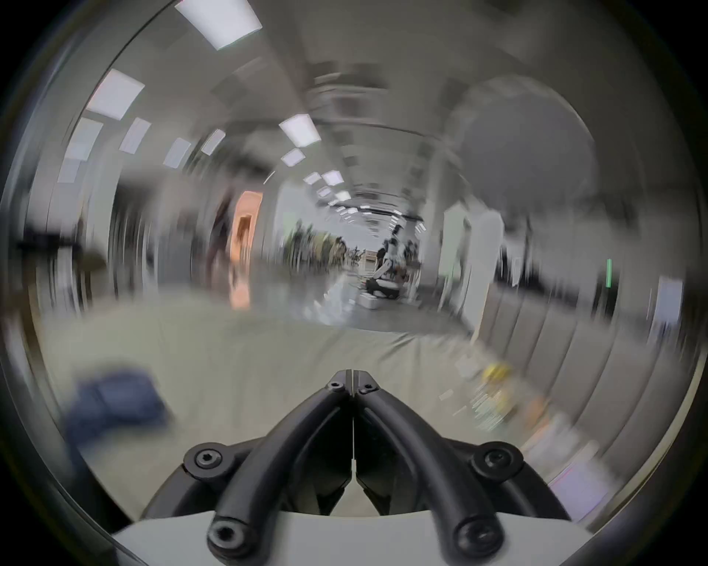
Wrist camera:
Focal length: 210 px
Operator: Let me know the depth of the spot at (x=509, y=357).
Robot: approx. 0.704 m
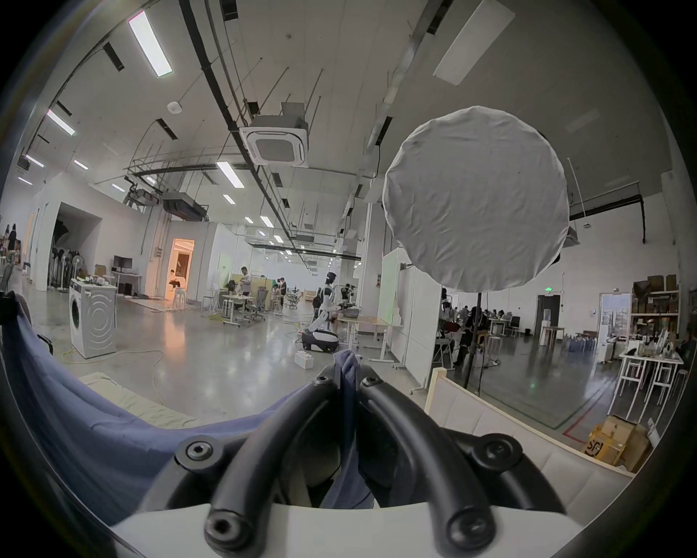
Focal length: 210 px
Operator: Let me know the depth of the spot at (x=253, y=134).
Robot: approx. 2.327 m
